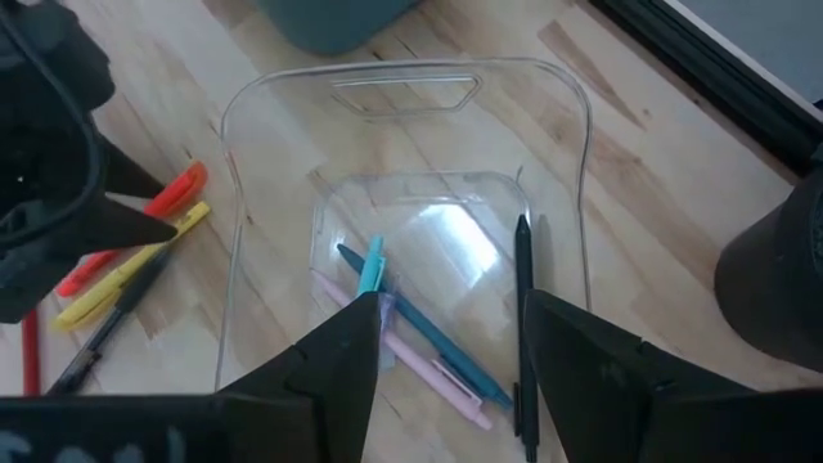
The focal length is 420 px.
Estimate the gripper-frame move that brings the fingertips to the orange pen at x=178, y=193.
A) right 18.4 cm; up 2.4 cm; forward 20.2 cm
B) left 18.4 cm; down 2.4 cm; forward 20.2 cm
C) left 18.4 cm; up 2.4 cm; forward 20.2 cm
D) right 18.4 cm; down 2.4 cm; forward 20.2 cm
B
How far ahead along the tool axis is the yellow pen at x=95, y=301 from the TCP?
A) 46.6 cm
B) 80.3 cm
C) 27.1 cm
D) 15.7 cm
D
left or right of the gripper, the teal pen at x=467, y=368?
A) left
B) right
B
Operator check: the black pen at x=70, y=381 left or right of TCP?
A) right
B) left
B
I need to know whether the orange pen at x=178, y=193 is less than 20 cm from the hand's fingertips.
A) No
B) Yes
A
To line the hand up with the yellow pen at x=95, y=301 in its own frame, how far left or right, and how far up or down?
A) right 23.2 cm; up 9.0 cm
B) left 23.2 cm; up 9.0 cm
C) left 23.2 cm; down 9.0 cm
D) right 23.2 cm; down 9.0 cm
C
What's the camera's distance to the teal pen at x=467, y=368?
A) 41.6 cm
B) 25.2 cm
B
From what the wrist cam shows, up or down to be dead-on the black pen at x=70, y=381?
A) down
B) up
A
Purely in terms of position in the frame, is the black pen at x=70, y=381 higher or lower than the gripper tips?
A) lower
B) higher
A
